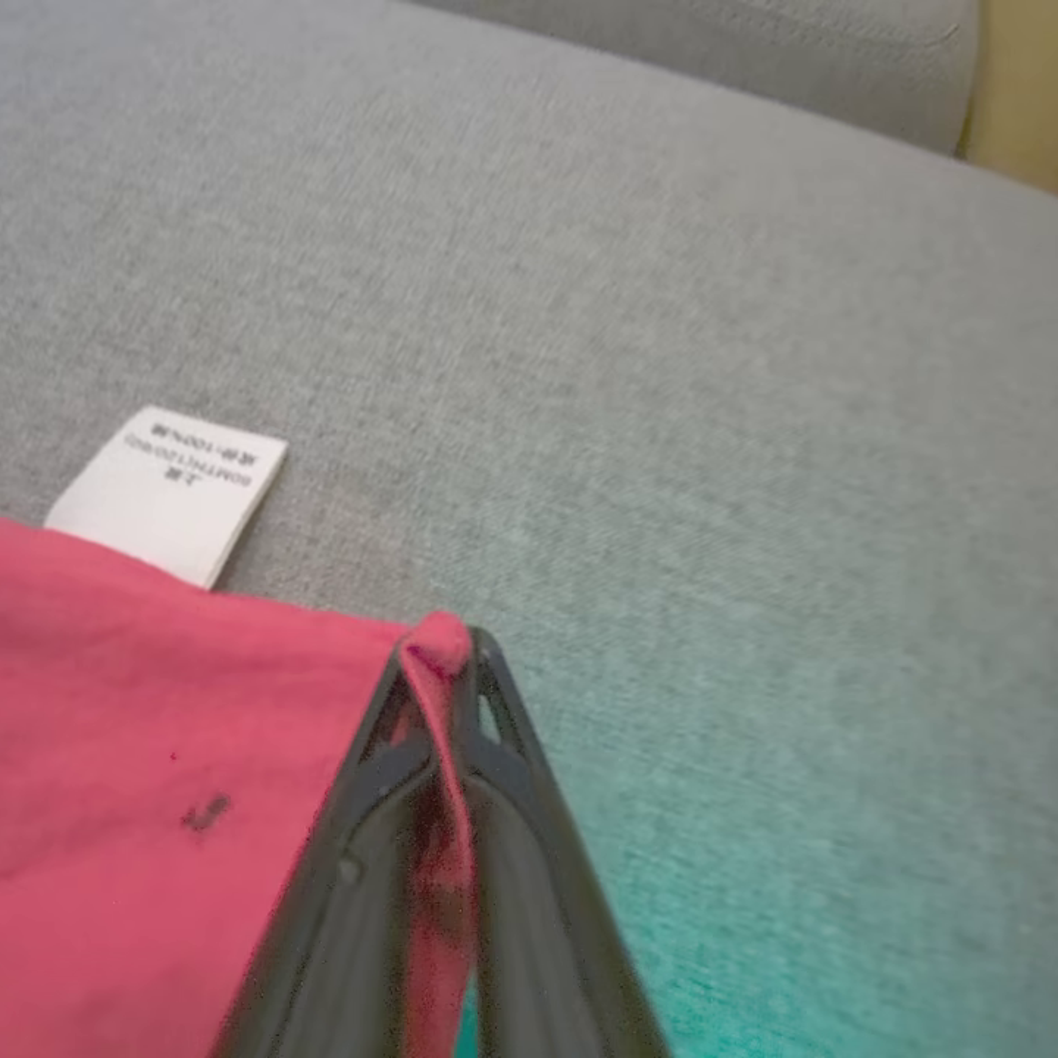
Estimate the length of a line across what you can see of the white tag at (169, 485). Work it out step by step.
Physical size: about 3.0 cm
Opposite edges: (94, 457), (249, 516)
Size in the image = sqrt((249 - 94)^2 + (516 - 457)^2) = 166 px
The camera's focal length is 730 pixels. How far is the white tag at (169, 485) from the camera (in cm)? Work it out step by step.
Depth = focal length * physical size / size in the image = 730 * 3.0 / 166 = 13.2 cm
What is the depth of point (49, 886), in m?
0.089
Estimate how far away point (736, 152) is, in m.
0.194
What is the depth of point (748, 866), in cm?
10.4
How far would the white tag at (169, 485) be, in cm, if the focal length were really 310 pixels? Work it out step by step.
Depth = focal length * physical size / size in the image = 310 * 3.0 / 166 = 5.6 cm
